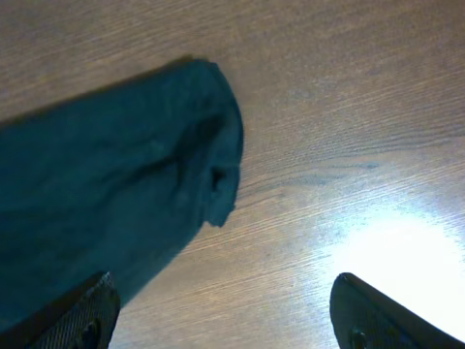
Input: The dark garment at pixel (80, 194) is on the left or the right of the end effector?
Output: left
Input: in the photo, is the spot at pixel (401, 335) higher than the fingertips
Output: no
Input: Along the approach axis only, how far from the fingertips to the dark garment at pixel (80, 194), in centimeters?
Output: 20.3
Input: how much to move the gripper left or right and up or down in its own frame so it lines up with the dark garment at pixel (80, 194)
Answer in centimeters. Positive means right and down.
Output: [-14.3, 7.7]
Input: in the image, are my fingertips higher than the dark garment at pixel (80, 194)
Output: no
